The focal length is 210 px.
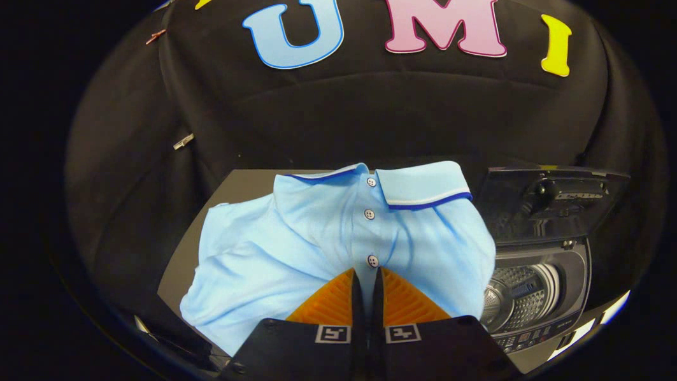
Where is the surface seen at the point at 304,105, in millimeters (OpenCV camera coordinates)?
(-128, -335, 653)

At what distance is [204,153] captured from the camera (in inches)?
38.67

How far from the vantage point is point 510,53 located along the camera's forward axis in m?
0.294

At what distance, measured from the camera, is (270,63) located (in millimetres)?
530

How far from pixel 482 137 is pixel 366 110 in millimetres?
435

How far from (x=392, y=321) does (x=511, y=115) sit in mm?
778

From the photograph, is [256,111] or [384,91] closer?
[384,91]

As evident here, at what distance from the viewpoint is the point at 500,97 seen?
0.437m

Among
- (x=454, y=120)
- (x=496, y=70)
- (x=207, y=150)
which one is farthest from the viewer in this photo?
(x=207, y=150)

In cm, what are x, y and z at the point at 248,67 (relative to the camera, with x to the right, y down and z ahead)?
(-35.1, -48.9, 54.9)

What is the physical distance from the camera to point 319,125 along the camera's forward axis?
0.715 m

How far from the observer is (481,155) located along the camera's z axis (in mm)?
640

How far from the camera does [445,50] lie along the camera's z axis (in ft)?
1.264

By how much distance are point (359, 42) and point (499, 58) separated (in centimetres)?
43.5

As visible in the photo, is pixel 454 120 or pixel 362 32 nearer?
pixel 362 32

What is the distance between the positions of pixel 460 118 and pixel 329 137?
0.481 m

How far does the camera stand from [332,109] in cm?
64.6
